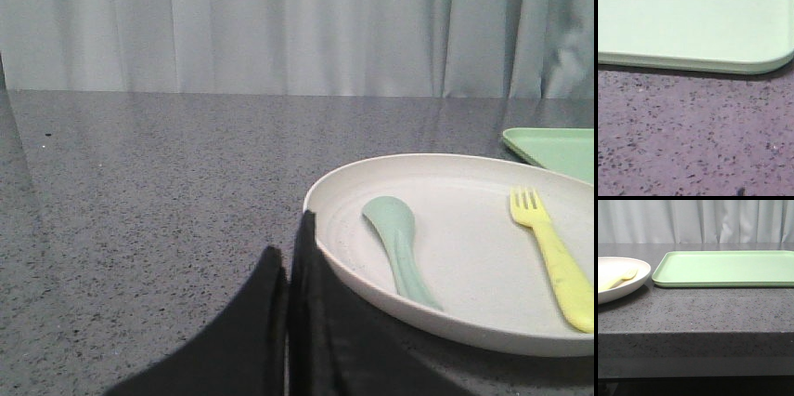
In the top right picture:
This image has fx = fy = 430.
**For this image, determine the depth of the tray at 624,4.
a) 38cm b) 72cm c) 20cm**
a)

**How much further from the lens than pixel 783,162 is pixel 601,70?
a) 8cm b) 5cm c) 14cm**
a)

**Any idea how far the tray at 624,4 is from pixel 615,100?
a) 31cm b) 7cm c) 14cm d) 3cm**
c)

**I want to know how far pixel 615,100 is from the camera.
a) 26cm b) 14cm**
a)

